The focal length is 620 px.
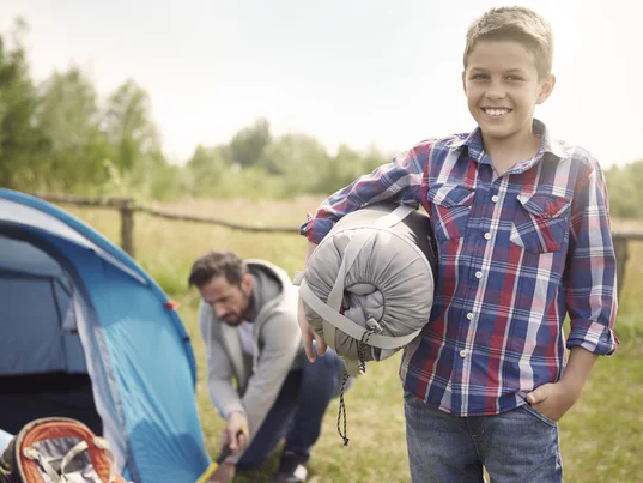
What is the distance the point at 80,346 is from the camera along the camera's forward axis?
405cm

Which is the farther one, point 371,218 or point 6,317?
point 6,317

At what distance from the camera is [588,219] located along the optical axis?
1.33 m

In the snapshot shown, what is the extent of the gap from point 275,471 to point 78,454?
97cm

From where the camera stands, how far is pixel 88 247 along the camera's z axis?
2.81 m

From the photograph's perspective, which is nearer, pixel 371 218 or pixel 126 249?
pixel 371 218

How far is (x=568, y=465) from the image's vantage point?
10.2ft

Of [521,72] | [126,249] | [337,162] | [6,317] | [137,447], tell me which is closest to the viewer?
[521,72]

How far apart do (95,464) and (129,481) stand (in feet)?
1.04

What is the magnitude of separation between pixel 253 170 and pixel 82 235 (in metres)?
29.2

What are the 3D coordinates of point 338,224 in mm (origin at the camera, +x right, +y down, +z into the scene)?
(37, -37, 1365)

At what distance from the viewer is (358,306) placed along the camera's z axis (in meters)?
1.27

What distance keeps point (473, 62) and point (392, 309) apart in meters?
0.58

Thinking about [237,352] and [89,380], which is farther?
[89,380]

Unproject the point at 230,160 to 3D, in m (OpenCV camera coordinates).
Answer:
(-6.01, -5.38, 40.95)

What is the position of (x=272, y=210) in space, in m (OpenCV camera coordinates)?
(-0.73, -0.47, 9.26)

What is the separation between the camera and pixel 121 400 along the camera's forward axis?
106 inches

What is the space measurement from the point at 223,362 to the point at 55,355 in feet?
5.59

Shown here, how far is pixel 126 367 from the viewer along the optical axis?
110 inches

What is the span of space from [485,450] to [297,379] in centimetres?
166

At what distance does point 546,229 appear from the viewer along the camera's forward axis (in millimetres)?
1344

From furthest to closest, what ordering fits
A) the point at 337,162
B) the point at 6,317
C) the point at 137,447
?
the point at 337,162
the point at 6,317
the point at 137,447

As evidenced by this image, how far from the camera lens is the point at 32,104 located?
68.7 ft
